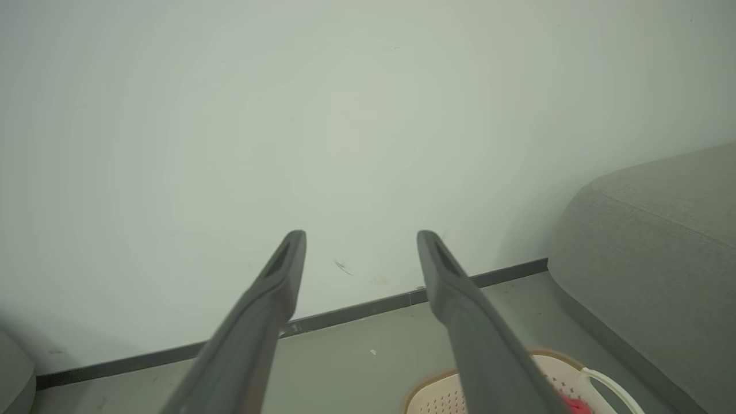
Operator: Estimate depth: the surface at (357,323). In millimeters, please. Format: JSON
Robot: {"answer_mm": 688}
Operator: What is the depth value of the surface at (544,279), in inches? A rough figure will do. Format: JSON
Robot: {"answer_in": 29}
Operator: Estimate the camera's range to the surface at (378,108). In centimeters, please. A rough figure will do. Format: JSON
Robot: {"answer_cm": 52}
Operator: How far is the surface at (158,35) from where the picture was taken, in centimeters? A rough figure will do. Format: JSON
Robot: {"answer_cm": 42}
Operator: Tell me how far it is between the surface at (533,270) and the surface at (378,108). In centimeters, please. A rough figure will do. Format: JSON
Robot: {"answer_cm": 61}
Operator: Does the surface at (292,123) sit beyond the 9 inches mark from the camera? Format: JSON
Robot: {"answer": true}
